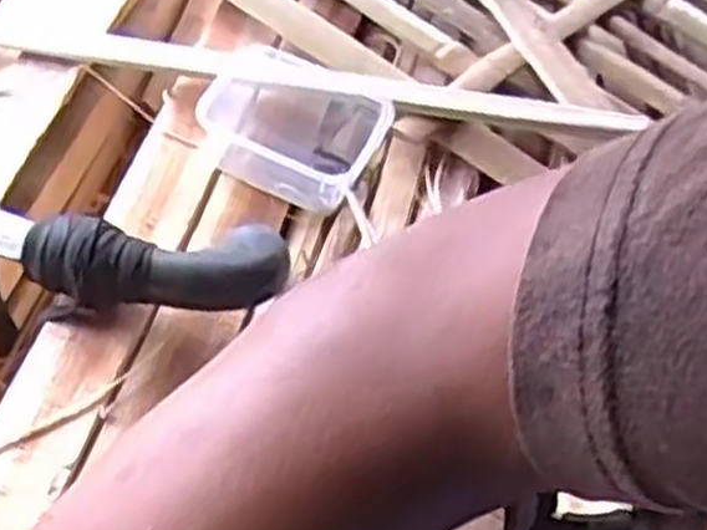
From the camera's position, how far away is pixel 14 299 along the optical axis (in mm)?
611

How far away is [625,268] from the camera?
0.174 meters

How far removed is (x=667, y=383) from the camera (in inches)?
6.55

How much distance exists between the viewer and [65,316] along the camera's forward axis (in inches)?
20.49

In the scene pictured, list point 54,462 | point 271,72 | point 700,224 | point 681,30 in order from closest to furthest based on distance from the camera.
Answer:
point 700,224
point 54,462
point 271,72
point 681,30

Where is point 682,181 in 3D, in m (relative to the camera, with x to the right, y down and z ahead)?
(0.058, -0.014, 0.178)

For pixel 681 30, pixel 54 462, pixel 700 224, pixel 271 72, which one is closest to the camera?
pixel 700 224

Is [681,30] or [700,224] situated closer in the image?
[700,224]

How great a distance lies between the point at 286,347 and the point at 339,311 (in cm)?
1.3

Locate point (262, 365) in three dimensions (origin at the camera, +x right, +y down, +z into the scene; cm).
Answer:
(-1.9, 2.1, 20.2)

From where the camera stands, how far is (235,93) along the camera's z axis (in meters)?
0.635

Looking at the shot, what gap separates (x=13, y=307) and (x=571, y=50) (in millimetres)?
411

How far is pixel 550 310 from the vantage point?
179 mm

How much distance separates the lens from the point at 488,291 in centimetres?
19.0

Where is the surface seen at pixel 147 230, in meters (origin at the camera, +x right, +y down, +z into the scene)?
(-0.124, -0.020, 0.577)

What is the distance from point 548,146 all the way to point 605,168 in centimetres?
43.9

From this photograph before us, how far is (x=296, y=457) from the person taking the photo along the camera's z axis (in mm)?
185

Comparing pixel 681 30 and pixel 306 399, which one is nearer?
pixel 306 399

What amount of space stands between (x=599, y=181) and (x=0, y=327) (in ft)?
1.554

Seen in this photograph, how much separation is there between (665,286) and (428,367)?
0.046m

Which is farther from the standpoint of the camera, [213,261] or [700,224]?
[213,261]

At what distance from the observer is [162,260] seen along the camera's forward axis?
506 millimetres
